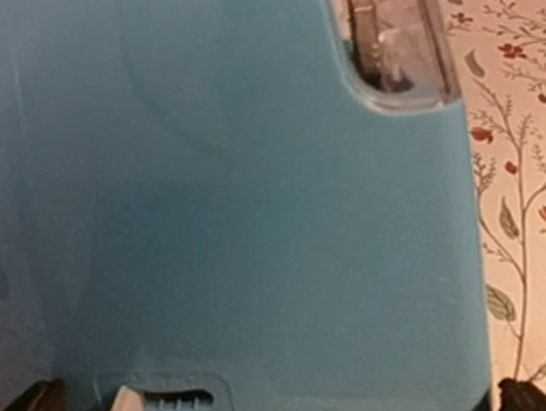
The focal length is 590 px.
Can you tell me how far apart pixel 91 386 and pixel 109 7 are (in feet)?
0.206

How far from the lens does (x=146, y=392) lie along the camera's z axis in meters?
0.096

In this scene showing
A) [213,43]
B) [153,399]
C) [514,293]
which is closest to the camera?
[213,43]

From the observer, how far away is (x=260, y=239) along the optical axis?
85 mm

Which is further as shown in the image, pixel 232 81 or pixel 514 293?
pixel 514 293

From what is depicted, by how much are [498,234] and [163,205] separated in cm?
17.6

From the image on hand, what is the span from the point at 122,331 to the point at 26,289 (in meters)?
0.018

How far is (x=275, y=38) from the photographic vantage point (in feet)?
0.246

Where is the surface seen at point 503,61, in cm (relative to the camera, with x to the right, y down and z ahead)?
(13.8, -8.3, 32.3)

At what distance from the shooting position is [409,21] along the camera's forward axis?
76 millimetres

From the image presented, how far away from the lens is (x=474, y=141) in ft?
0.875

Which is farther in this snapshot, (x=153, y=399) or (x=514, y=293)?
(x=514, y=293)

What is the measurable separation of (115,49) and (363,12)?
0.113ft

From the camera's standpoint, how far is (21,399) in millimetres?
88

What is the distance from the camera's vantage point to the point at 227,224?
8.4cm

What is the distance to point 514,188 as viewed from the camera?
0.244 meters

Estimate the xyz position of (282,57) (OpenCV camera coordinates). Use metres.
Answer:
(0.001, -0.019, 0.076)

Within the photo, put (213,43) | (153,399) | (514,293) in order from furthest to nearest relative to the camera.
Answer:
(514,293)
(153,399)
(213,43)

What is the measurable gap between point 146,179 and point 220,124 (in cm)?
1.4

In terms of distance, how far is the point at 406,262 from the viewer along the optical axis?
0.278 feet

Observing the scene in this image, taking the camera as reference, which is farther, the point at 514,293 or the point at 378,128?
the point at 514,293

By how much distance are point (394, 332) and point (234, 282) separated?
0.085ft

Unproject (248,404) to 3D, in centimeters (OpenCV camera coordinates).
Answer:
(-0.4, 3.4, 9.6)
